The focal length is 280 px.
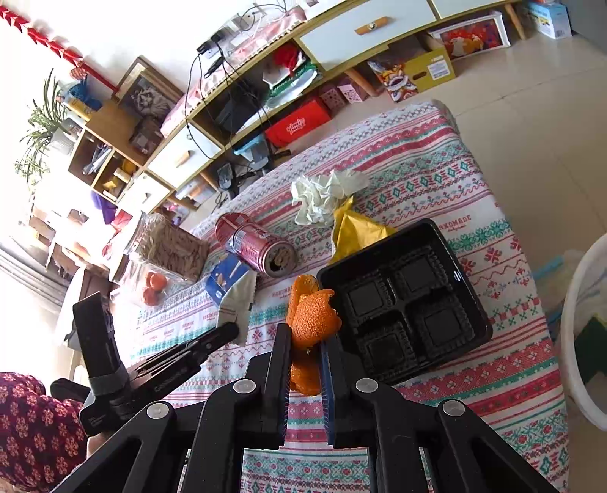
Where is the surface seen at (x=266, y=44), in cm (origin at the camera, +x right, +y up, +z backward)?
(-13.8, 76.3, -80.0)

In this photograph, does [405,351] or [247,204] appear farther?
[247,204]

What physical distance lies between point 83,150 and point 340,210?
1647mm

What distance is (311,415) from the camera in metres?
0.251

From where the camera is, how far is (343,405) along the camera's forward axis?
6.2cm

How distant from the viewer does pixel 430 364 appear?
185 mm

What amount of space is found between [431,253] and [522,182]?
0.526 metres

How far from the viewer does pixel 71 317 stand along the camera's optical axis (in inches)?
63.91

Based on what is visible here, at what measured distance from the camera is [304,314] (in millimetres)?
93

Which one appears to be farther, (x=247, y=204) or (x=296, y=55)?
(x=296, y=55)

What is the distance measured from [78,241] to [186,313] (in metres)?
2.110

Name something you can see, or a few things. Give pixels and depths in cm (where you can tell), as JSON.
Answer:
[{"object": "orange peel", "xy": [315, 322], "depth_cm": 8.9}, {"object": "black plastic tray", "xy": [402, 303], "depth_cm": 22.1}, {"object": "white bin", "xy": [584, 322]}]

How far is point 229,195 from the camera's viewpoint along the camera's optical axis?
1172 mm

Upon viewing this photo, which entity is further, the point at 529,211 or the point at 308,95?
the point at 308,95

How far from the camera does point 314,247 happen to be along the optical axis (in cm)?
35.4

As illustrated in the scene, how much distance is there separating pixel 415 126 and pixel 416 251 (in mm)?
223

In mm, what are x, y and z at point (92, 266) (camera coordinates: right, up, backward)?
(-1744, -77, -1854)

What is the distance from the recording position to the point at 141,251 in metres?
0.428
